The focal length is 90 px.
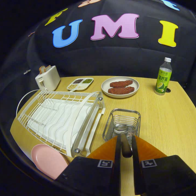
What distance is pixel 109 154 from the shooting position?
8.3 cm

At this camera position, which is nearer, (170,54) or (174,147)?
(174,147)

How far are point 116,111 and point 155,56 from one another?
0.542 meters

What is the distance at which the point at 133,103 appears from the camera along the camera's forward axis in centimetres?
34.8

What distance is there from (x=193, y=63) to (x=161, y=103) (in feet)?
2.120

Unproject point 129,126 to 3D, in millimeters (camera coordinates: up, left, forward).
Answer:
(-99, -89, 241)

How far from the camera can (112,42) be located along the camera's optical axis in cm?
50.8

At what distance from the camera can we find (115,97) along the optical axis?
389 mm

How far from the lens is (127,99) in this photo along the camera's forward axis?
1.238 feet

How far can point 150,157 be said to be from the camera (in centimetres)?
6.1

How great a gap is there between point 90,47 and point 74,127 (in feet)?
2.018

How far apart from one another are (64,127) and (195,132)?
48.4 centimetres

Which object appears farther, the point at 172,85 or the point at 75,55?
the point at 75,55

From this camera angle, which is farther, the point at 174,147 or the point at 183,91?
the point at 183,91

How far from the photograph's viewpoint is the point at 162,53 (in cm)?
44.4

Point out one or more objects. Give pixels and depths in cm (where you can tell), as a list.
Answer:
- bottle [163,77]: 30.4 cm
- rack [59,119]: 33.5 cm
- table [174,122]: 21.9 cm
- basket [123,121]
- white dish [120,87]: 45.1 cm
- divided tray [80,83]: 55.4 cm

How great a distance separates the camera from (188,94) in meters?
0.508

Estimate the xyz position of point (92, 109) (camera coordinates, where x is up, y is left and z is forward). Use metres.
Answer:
(-0.037, 0.018, 0.267)
